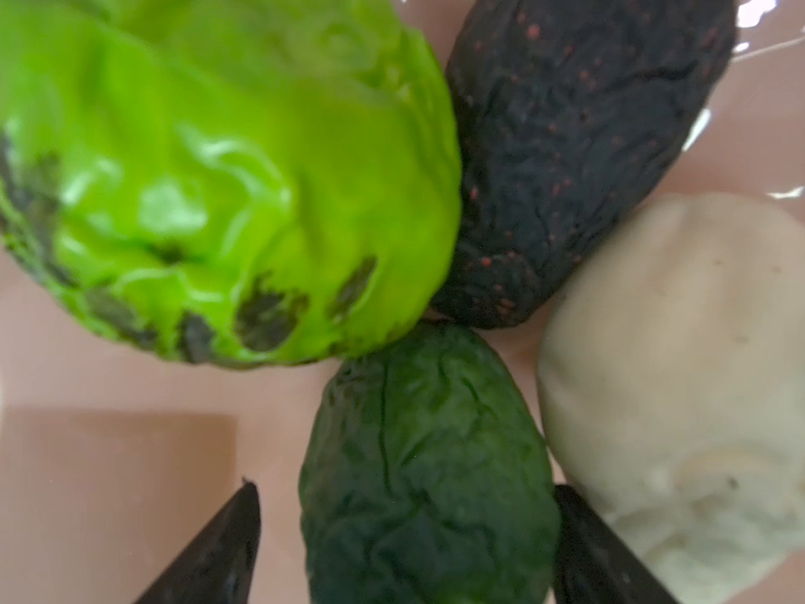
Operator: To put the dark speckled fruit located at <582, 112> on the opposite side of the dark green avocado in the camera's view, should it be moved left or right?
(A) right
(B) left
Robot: B
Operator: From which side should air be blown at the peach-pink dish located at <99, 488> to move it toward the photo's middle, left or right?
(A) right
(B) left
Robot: B
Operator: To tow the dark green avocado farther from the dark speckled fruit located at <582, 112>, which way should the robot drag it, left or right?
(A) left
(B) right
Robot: A
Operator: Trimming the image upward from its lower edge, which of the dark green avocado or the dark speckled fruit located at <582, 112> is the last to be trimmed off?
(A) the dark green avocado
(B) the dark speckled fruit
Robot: B
